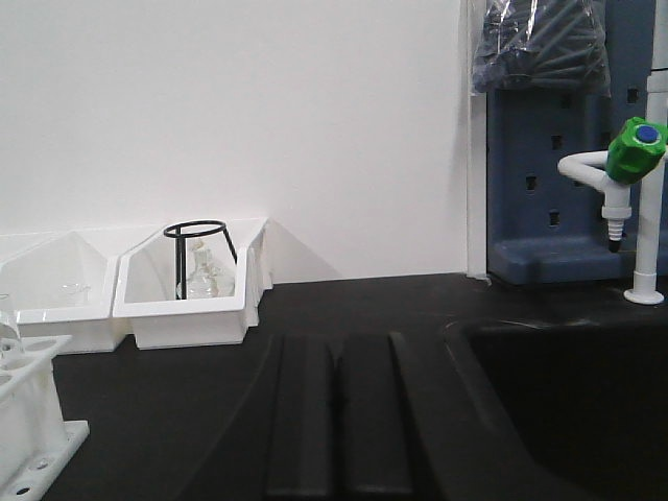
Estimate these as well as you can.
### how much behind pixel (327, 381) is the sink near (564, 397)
548 millimeters

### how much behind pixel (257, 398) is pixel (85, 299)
719 millimeters

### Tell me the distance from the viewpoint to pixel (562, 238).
789 millimeters

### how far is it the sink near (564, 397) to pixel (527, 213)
273 millimeters

